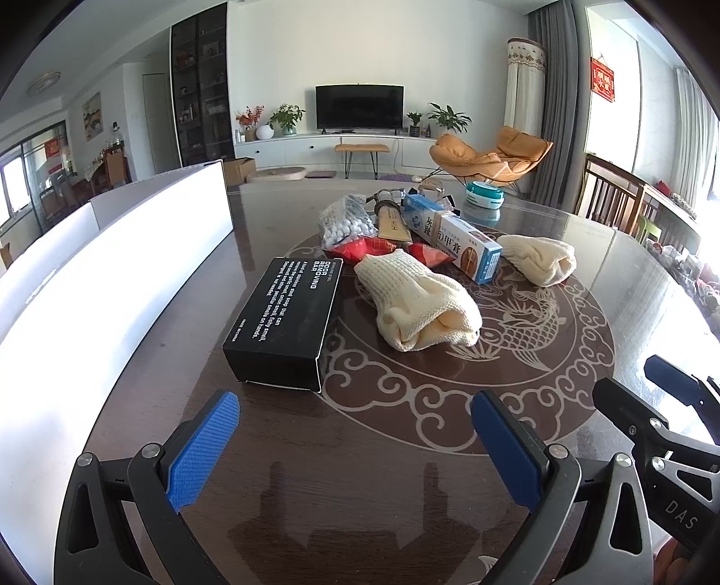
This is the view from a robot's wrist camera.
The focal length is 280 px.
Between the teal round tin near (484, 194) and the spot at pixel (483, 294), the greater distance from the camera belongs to the teal round tin near (484, 194).
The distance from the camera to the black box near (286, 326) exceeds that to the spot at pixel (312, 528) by 2 inches.
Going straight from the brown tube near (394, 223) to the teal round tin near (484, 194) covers 10 inches.
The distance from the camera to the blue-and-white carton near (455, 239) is 10 inches.
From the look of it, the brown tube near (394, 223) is 11 inches from the camera.
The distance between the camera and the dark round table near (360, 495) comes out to 5 inches.
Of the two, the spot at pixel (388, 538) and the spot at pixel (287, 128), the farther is the spot at pixel (287, 128).
